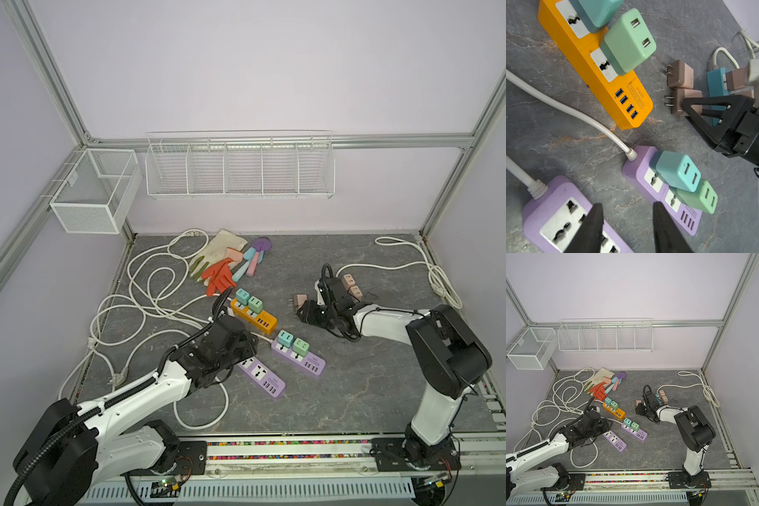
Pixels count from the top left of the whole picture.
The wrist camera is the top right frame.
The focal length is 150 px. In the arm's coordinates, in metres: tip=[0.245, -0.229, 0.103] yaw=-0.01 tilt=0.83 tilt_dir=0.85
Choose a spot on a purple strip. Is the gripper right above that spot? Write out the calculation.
Purple strip: at (549, 216)
Where the gripper would land: (577, 184)
Error right in the picture ≈ -0.033 m
Error up in the picture ≈ -0.015 m
Picture right, in the arm's axes = (cos(yaw), sin(yaw)) = (cos(-0.01), sin(-0.01)) = (1.000, -0.010)
Picture up, in the arm's axes = (-sin(yaw), cos(yaw)) = (0.010, 1.000)
Move = error right × picture right + error up × picture up = -0.033 × (1.000, -0.010) + (-0.015) × (0.010, 1.000) = (-0.033, -0.015) m
Target = tip + move = (0.245, -0.229) + (-0.033, -0.015) = (0.212, -0.244) m
Distance to move = √((-0.033)² + (-0.015)²) = 0.036 m
Lined up (within 0.02 m)? 0.036 ≥ 0.02, so no
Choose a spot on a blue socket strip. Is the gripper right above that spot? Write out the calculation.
Blue socket strip: at (716, 82)
Where the gripper would land: (577, 184)
Error right in the picture ≈ 0.306 m
Error up in the picture ≈ 0.178 m
Picture right, in the arm's axes = (cos(yaw), sin(yaw)) = (cos(-0.01), sin(-0.01)) = (1.000, -0.010)
Picture up, in the arm's axes = (-sin(yaw), cos(yaw)) = (0.010, 1.000)
Move = error right × picture right + error up × picture up = 0.306 × (1.000, -0.010) + 0.178 × (0.010, 1.000) = (0.308, 0.175) m
Target = tip + move = (0.245, -0.229) + (0.308, 0.175) = (0.553, -0.054) m
Distance to move = √(0.308² + 0.175²) = 0.354 m
Lined up (within 0.02 m)? 0.354 ≥ 0.02, so no
